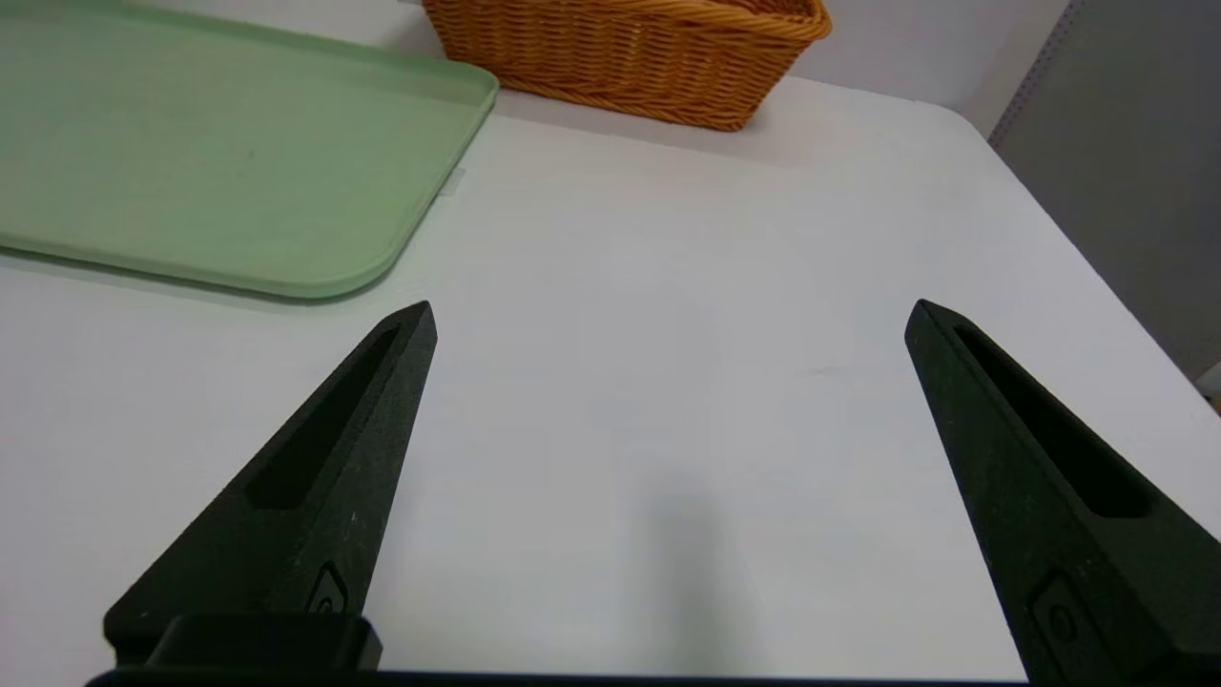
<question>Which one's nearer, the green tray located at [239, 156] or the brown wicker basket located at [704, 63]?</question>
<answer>The green tray.</answer>
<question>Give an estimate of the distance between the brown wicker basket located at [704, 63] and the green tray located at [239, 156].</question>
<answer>28.2 cm.</answer>
